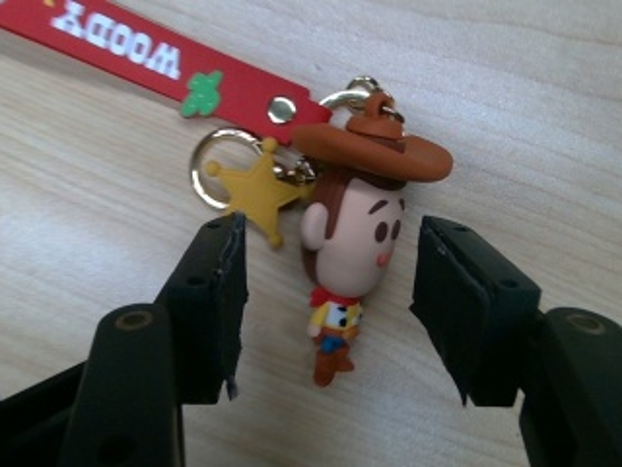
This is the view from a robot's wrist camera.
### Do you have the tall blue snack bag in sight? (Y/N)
N

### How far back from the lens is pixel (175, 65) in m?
0.112 m

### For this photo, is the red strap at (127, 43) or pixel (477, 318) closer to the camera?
Pixel (477, 318)

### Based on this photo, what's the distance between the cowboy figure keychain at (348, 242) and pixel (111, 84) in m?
0.081 m

